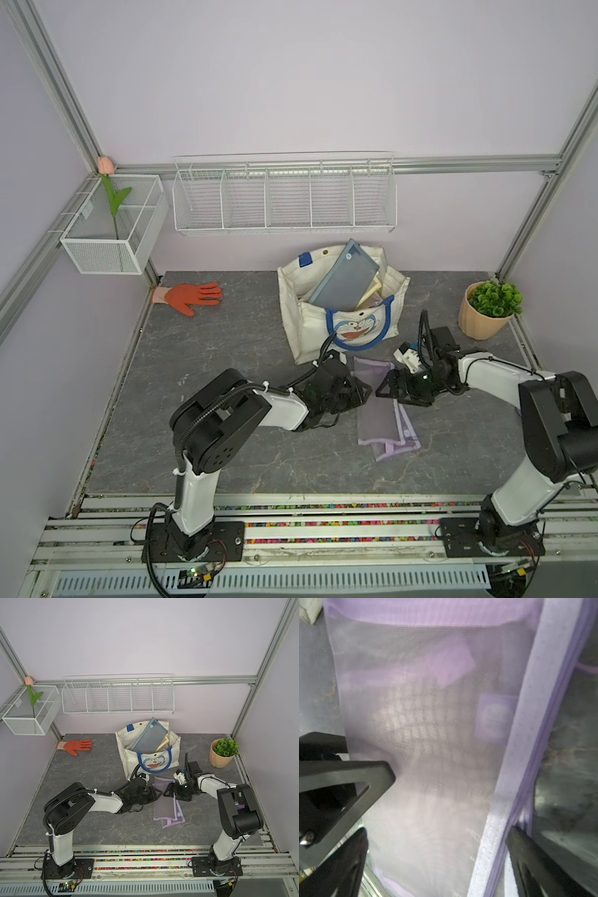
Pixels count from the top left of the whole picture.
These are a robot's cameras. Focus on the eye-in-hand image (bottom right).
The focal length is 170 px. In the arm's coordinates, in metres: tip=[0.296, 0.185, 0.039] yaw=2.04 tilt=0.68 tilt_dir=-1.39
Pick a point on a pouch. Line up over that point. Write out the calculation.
Pouch: at (430, 728)
Where the gripper would land: (459, 816)
Error right in the picture ~ -0.020 m
Error up in the picture ~ 0.055 m
Picture right, in the arm's axes = (cos(yaw), sin(yaw)) = (cos(2.04), sin(2.04)) = (-0.452, 0.892)
Picture up, in the arm's axes = (-sin(yaw), cos(yaw)) = (-0.892, -0.452)
Move = error right * picture right + error up * picture up = -0.020 * (-0.452, 0.892) + 0.055 * (-0.892, -0.452) = (-0.040, -0.043) m
Target = tip + move = (0.296, 0.185) + (-0.040, -0.043) = (0.256, 0.142) m
Length of the move = sqrt((-0.040)**2 + (-0.043)**2) = 0.059 m
Lined up to begin with (within 0.02 m)? 0.059 >= 0.02, so no
